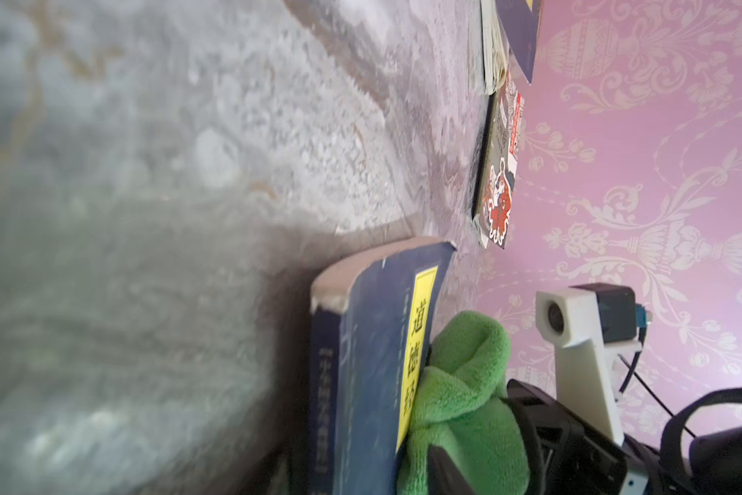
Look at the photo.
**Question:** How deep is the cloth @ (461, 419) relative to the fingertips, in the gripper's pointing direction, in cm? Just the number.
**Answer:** 7.0

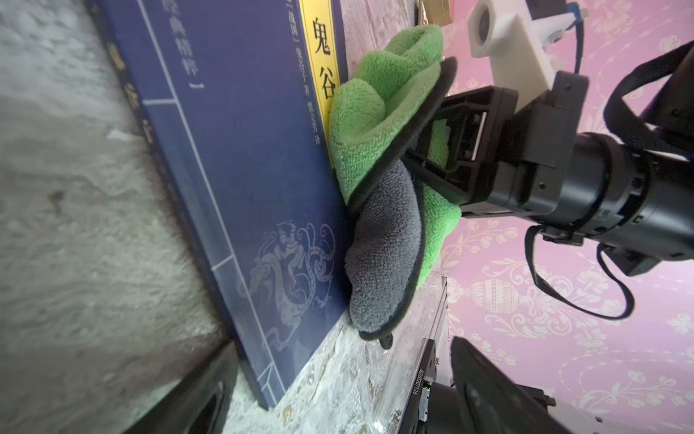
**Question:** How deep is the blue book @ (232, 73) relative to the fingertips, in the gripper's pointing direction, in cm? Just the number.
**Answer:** 4.6

